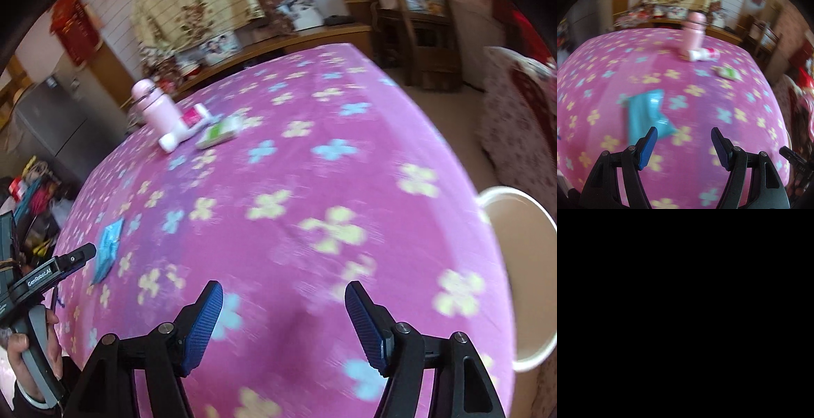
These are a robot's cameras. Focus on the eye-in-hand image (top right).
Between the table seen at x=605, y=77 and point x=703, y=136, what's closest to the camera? Going with point x=703, y=136.
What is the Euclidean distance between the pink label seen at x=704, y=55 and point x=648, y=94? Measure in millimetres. approx 232 mm
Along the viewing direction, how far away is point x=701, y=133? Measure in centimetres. I'd estimate 19.0 cm.
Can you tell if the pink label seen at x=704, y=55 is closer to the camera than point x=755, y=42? Yes.
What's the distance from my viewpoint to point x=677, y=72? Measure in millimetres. Close to 273 mm.
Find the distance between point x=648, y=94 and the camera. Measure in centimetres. Its depth is about 18.6 cm.
